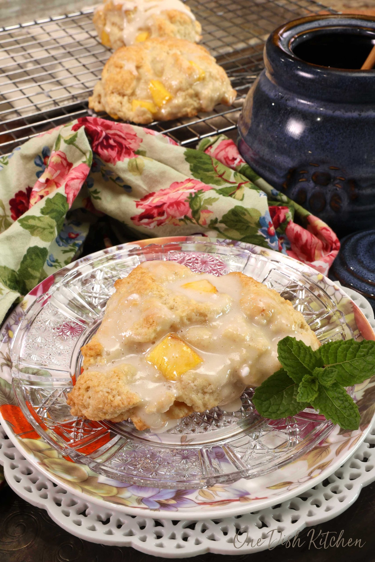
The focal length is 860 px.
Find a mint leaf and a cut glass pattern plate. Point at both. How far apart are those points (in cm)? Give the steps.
Mint leaf: at (277, 397), depth ≈ 38.0 cm
Cut glass pattern plate: at (197, 432), depth ≈ 38.2 cm
Gap across the image ≈ 3.9 cm
Depth gap = 38.2 - 38.0 = 0.2 cm
Total distance = sqrt(gap across the image^2 + depth gap^2) = sqrt(3.9^2 + 0.2^2) = 3.9 cm
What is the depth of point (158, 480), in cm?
35.3
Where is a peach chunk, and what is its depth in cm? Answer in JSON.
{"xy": [173, 357], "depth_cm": 37.8}
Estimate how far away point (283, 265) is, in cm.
46.5
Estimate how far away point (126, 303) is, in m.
0.404
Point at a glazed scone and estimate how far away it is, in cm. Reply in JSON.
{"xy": [181, 345], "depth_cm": 38.3}
